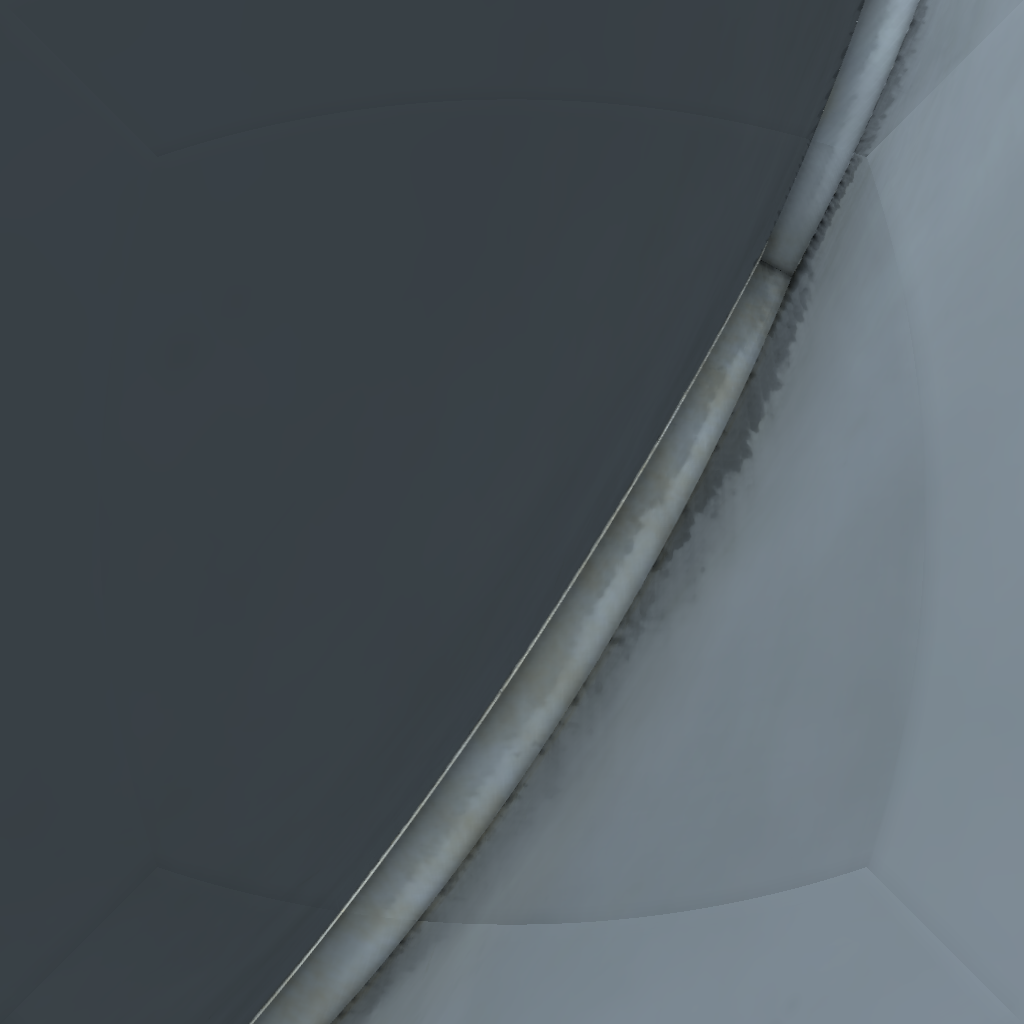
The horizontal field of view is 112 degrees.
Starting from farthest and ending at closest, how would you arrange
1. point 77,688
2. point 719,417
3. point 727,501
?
point 719,417 > point 727,501 > point 77,688

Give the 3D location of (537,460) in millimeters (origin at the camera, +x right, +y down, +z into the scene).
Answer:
(9, -18, 178)

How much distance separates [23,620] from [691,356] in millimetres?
713

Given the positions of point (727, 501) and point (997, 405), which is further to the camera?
point (727, 501)

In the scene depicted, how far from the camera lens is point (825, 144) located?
38.88 inches

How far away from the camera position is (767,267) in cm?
142.1

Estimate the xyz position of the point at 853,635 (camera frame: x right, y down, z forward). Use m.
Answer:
(0.108, 0.039, 0.139)

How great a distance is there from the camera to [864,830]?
3.17 inches

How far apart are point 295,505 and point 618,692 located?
0.50m

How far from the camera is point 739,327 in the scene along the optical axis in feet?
4.26

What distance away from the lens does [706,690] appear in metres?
0.25

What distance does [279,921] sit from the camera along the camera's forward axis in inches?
8.92

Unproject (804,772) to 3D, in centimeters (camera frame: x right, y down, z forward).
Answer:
(8.3, 7.3, 12.0)

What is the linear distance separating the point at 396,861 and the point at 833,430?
0.94 metres

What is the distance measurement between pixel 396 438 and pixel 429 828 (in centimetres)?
94.6

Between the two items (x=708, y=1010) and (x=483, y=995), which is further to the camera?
(x=483, y=995)

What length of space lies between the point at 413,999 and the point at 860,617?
0.48m

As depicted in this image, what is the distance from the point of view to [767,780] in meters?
0.14

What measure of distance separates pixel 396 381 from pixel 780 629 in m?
0.20

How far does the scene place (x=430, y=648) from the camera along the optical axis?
0.619ft

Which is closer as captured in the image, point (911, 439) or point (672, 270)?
point (911, 439)

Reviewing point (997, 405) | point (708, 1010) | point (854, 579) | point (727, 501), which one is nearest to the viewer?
point (708, 1010)

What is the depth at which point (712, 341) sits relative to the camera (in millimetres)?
1078
